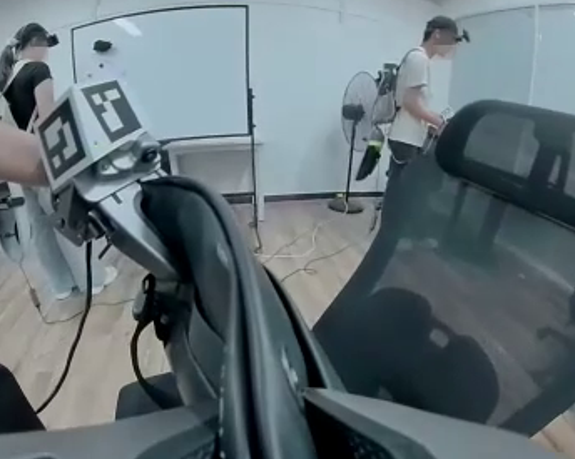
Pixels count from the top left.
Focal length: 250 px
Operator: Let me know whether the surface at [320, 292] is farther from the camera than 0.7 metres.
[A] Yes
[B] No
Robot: [A]
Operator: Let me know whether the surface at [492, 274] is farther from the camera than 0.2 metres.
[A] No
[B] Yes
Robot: [B]
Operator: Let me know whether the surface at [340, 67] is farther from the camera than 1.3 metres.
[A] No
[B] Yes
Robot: [B]
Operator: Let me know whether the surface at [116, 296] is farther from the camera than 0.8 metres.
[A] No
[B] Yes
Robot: [B]
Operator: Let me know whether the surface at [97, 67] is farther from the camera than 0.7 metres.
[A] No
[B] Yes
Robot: [B]
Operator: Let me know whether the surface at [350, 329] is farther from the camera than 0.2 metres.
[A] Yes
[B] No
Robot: [A]
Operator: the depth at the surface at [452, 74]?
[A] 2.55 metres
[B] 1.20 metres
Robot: [A]
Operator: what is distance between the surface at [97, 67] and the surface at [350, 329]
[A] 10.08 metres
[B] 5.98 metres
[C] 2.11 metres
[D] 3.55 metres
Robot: [C]
